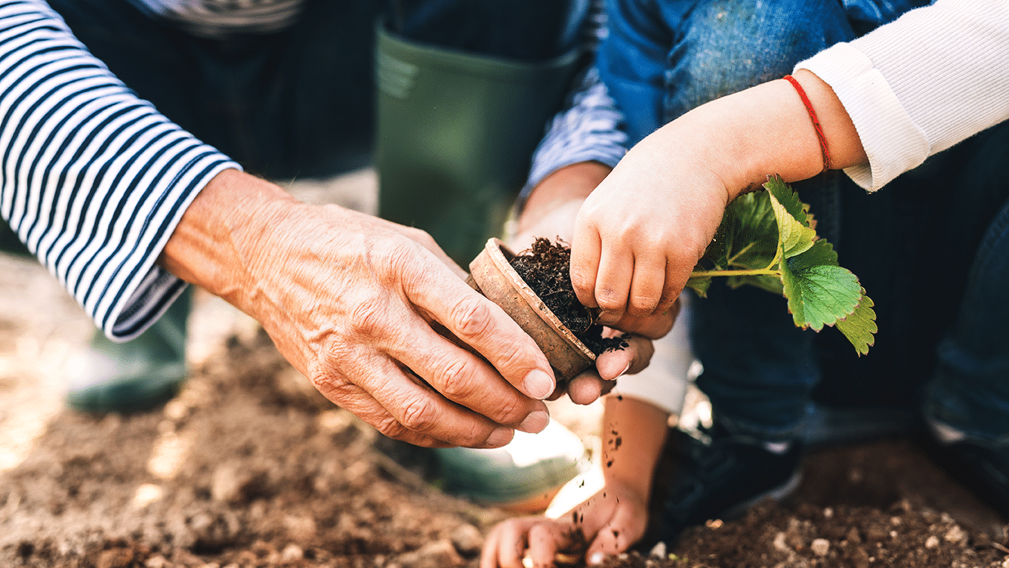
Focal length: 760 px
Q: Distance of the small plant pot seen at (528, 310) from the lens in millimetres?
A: Its depth is about 324 millimetres.
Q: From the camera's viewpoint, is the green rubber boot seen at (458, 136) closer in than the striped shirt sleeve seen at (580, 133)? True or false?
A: false
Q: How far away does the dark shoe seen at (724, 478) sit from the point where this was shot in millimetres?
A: It's about 457 millimetres away.
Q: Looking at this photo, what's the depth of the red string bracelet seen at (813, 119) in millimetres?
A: 310 millimetres, roughly.
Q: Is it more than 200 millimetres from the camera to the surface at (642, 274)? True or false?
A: true
